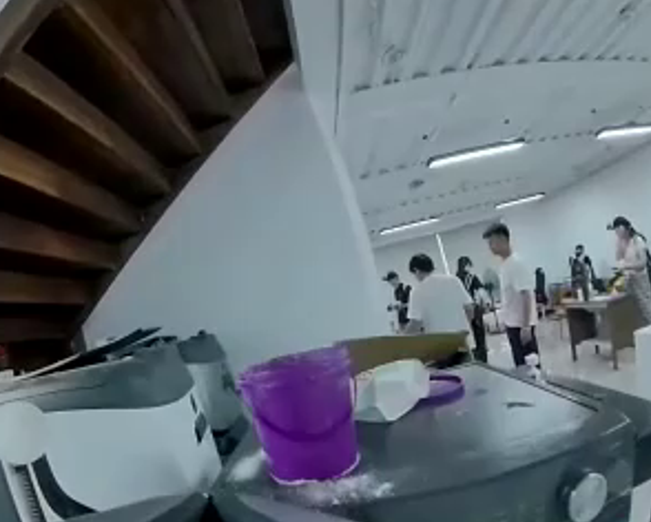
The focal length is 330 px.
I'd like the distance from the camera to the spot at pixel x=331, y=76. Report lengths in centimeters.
199.4 cm

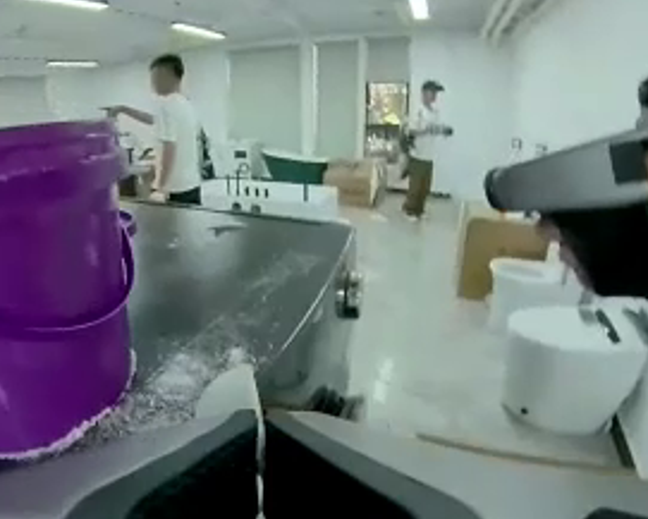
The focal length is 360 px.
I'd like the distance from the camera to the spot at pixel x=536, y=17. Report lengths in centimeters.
319.2 cm

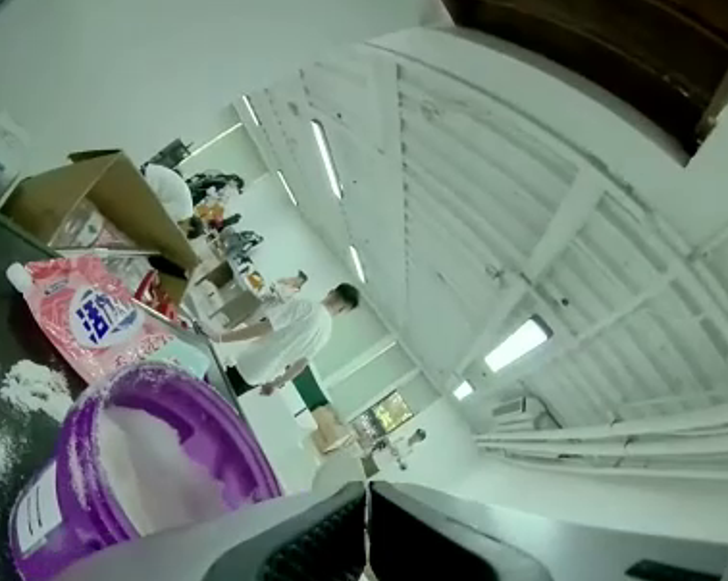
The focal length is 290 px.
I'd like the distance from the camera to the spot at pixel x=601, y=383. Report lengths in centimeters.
174.3 cm

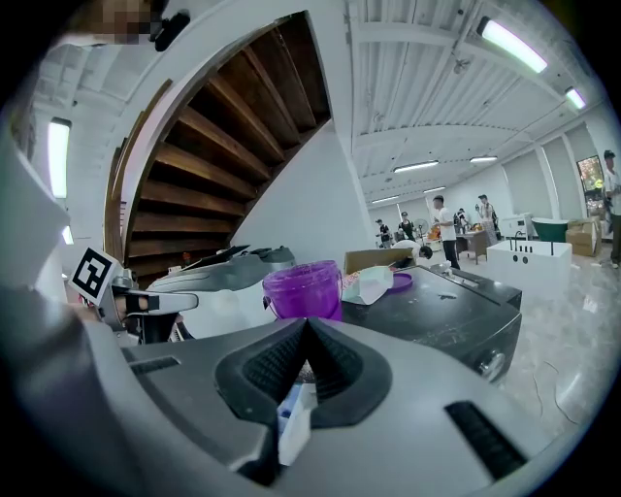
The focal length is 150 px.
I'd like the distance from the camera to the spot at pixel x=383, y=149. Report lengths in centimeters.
238.6 cm

